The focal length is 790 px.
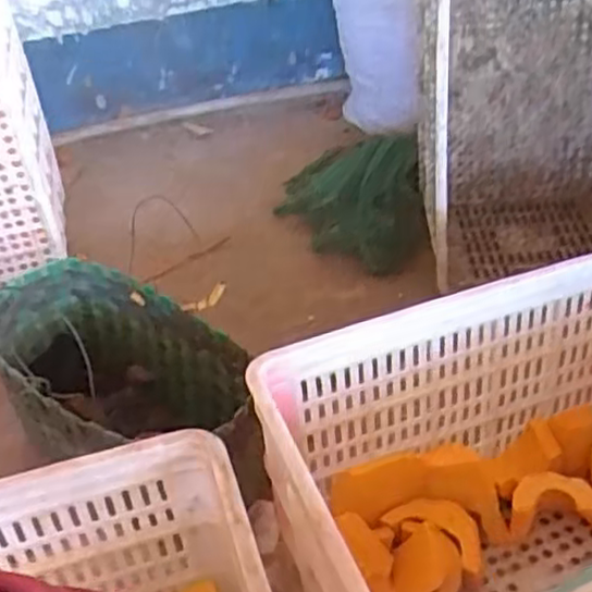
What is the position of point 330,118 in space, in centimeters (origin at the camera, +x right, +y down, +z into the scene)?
(8.7, -44.8, 199.9)

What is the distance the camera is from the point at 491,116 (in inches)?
58.41

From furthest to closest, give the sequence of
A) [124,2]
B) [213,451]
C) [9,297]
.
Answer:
[124,2]
[9,297]
[213,451]

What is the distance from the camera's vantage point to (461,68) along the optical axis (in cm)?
142.6

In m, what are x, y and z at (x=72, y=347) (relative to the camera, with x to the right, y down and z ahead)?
(-0.308, 0.072, 1.102)

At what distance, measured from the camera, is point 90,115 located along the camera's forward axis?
1943mm

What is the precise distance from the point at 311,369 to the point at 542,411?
1.176 ft

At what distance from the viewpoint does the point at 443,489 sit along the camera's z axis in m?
0.912

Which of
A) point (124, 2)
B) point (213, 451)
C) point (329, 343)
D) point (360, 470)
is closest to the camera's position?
point (213, 451)

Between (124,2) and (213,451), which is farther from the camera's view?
(124,2)

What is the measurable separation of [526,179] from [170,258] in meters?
0.708

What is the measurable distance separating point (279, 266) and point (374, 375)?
0.561 m

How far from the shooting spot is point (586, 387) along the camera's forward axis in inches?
39.89

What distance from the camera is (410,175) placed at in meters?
1.494

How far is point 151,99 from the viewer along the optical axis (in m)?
1.942

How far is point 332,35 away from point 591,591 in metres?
1.806

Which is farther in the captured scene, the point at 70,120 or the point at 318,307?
the point at 70,120

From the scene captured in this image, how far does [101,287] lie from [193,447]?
1.315 ft

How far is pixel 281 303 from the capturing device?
130.6 centimetres

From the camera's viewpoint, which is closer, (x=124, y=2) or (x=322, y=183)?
(x=322, y=183)

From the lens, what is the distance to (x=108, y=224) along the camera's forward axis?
5.351 feet

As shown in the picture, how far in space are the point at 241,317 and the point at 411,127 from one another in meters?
0.569

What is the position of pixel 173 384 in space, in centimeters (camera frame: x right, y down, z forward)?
(-16.0, 11.6, 103.6)
